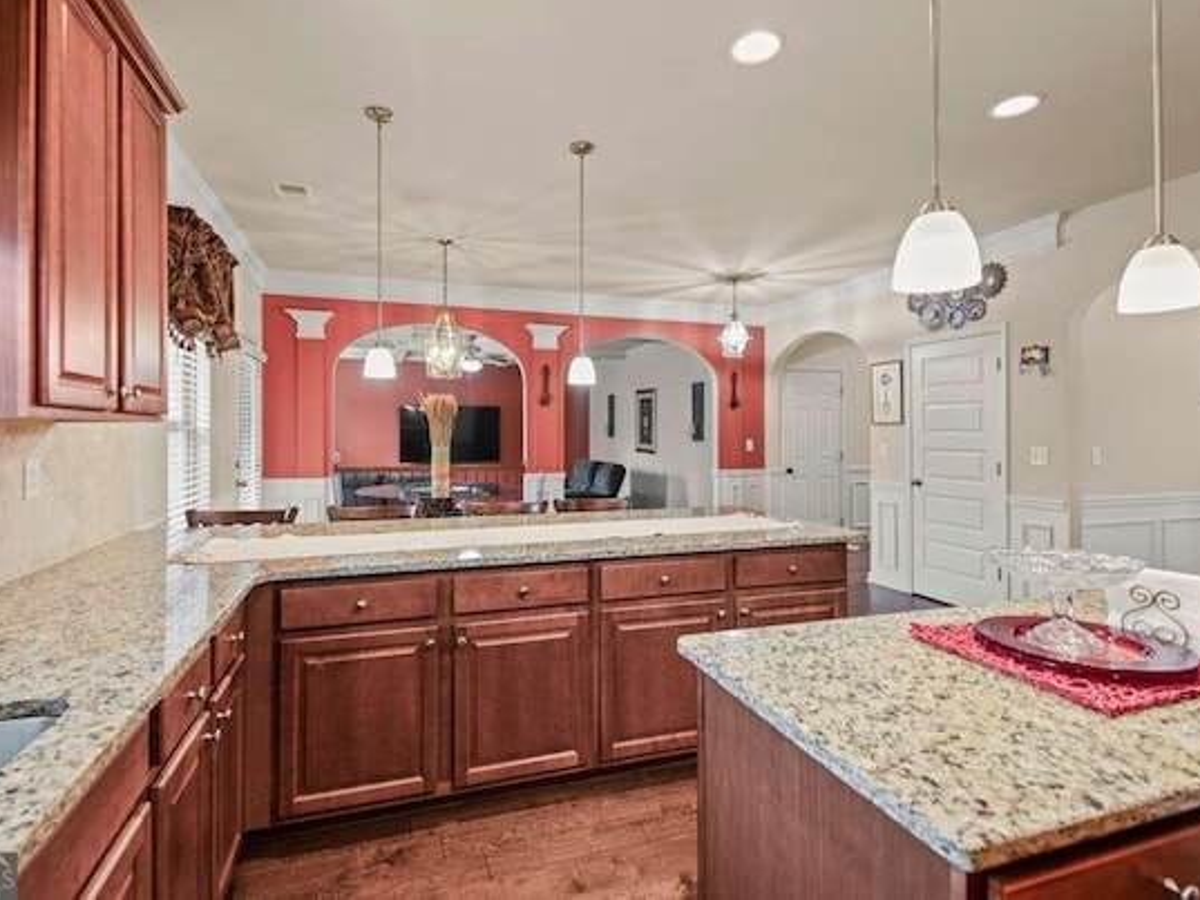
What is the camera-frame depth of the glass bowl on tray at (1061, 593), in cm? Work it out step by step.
Opposite edges: (994, 563), (1143, 564)
Actual size parallel to the image plane ~ 30.5 cm
Size in the image = sqrt((1143 - 994)**2 + (564 - 563)**2) = 149 px
Focal length ~ 660 px
Distance from the camera = focal length * actual size / size in the image = 660 * 30.5 / 149 = 135.1 cm
